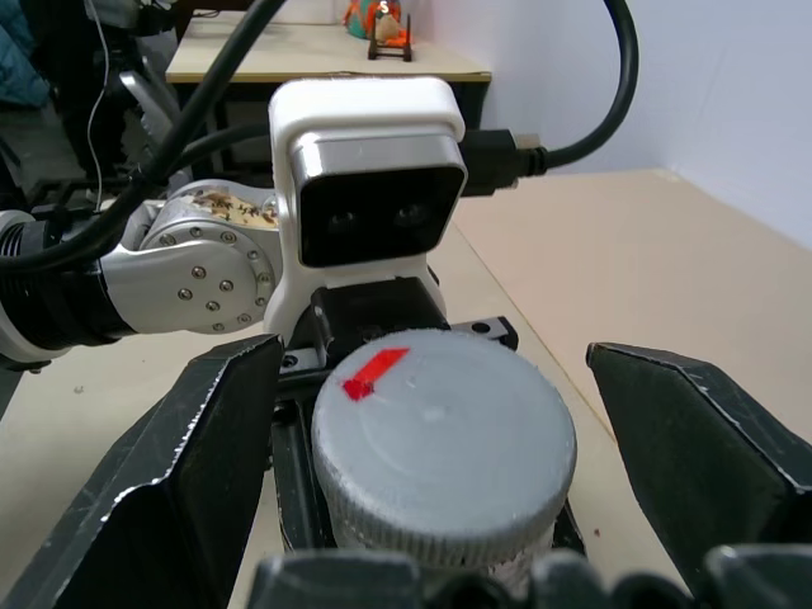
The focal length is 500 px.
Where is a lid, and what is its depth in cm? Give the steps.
Location: (443, 443)
Endpoints: (313, 417), (570, 481)
Apparent span = sqrt((570 - 313)^2 + (481 - 417)^2) = 265 px
Physical span ≈ 4.3 cm
Distance = focal length * physical span / apparent span = 500 * 4.3 / 265 = 8.1 cm
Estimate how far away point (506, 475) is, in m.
0.078
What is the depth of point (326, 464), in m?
0.077
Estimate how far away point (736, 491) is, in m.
0.065
